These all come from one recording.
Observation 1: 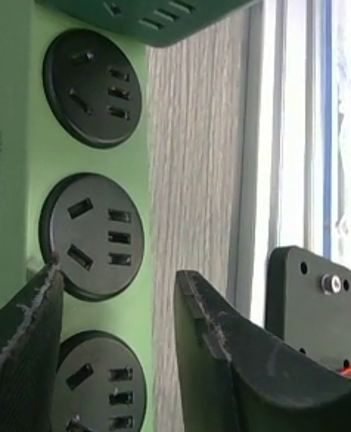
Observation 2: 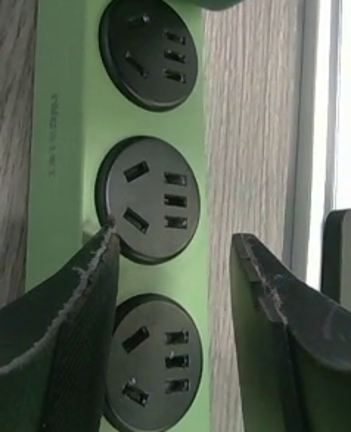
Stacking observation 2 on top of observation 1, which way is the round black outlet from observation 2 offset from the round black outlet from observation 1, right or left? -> Right
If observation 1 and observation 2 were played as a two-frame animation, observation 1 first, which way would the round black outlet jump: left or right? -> Right
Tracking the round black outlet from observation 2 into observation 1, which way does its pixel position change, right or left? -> Left
